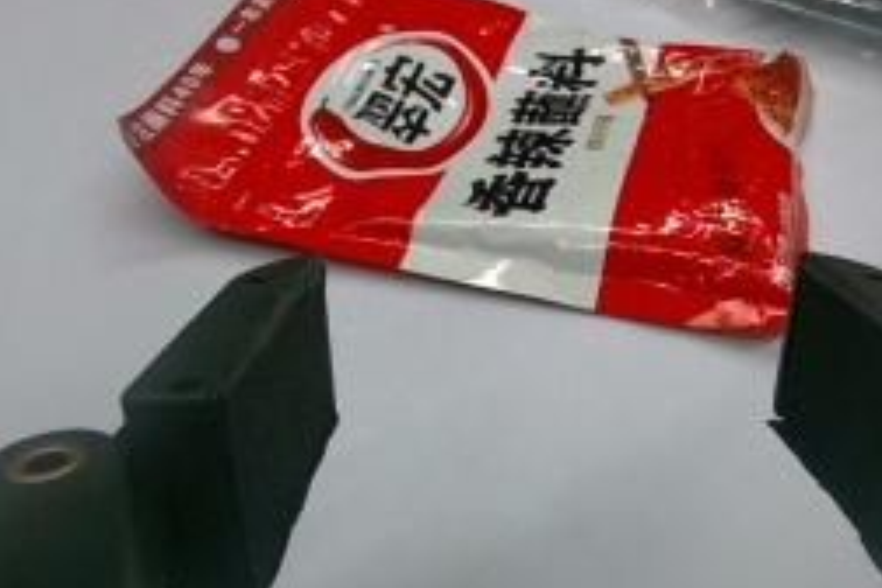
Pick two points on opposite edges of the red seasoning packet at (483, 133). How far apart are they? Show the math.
Actual size ≈ 21.4 cm
Endpoints: (186, 59), (804, 214)
Size in pixels = sqrt((804 - 186)^2 + (214 - 59)^2) = 637 px
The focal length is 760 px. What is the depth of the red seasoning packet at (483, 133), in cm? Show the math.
Depth = focal length * actual size / size in pixels = 760 * 21.4 / 637 = 25.5 cm
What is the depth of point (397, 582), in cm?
16.6
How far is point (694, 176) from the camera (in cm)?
23.3
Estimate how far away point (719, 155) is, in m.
0.239
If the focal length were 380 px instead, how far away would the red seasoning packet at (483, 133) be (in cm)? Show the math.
Depth = focal length * actual size / size in pixels = 380 * 21.4 / 637 = 12.8 cm
